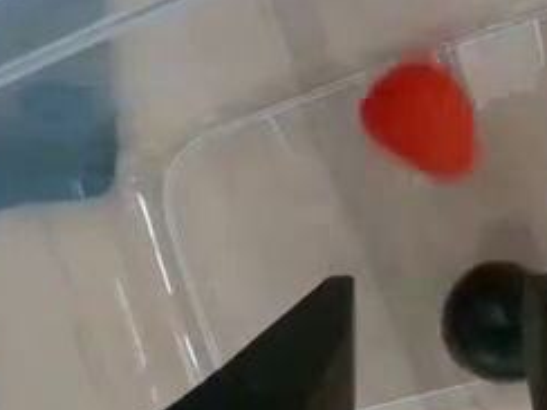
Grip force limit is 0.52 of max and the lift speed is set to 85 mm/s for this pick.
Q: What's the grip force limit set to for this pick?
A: The grip force limit is 0.52 of max.
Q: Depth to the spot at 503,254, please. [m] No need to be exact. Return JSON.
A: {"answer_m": 0.17}
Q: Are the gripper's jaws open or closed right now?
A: Open
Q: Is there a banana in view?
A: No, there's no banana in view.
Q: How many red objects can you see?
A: Just one
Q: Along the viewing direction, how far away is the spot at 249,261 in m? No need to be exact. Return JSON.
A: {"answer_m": 0.19}
